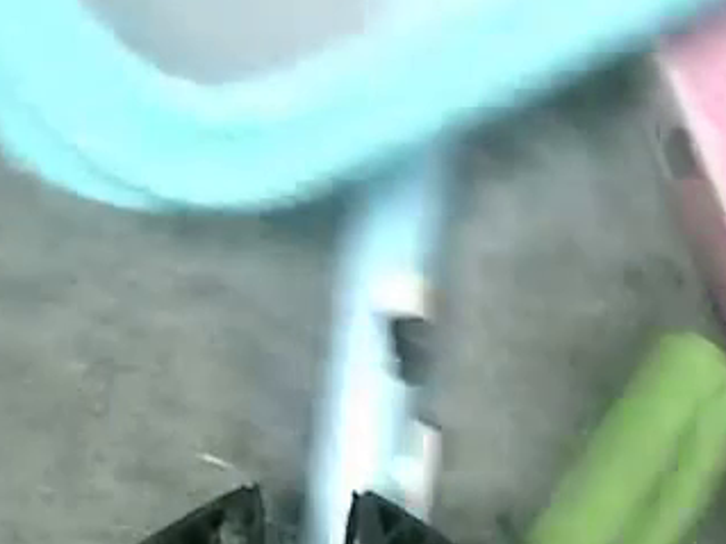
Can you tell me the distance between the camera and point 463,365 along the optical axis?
0.459ft

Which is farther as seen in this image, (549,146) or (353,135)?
(549,146)

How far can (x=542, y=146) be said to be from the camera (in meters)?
0.146

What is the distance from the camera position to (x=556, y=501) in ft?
0.457

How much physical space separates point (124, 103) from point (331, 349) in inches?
1.62

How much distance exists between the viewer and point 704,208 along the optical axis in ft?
0.463

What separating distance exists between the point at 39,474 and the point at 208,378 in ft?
0.078

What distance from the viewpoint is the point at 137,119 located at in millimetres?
116

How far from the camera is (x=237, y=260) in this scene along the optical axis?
13.4 centimetres

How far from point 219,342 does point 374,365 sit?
0.020 meters

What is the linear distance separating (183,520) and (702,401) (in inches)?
2.80

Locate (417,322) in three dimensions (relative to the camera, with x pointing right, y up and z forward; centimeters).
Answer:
(0.7, -0.7, 13.5)

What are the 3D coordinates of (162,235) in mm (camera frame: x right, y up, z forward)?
(-26, 5, 132)

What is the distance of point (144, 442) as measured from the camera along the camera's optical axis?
0.420ft

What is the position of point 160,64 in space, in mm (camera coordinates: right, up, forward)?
(-26, 26, 133)

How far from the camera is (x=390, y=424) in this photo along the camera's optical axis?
0.429ft

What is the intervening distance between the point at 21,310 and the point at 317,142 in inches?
1.66

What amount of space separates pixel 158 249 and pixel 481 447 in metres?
0.051

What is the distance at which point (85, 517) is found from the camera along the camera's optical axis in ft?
0.411

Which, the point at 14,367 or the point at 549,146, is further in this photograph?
the point at 549,146
